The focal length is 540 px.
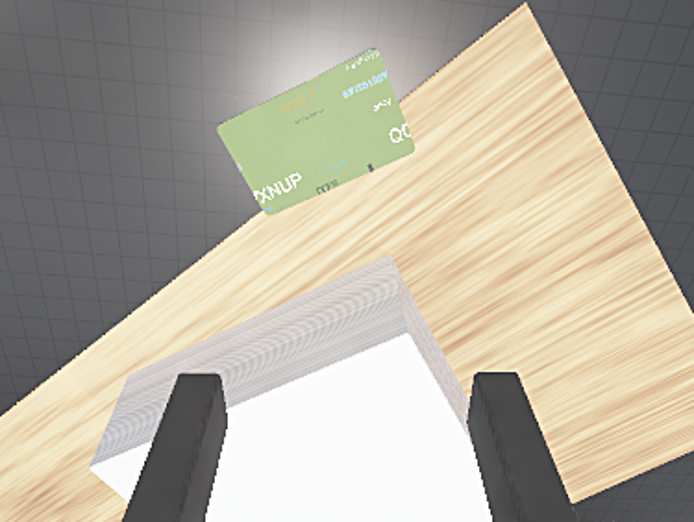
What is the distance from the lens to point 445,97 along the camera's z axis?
0.27 metres

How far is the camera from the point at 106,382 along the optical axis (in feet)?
1.13

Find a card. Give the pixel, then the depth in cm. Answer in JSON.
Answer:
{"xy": [319, 134], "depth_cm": 27.2}

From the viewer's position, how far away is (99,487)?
1.299ft

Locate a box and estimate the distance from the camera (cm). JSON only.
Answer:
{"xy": [326, 452], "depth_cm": 28.0}

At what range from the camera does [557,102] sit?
272 millimetres

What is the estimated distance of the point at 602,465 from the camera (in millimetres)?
409

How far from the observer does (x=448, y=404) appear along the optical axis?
0.27 meters
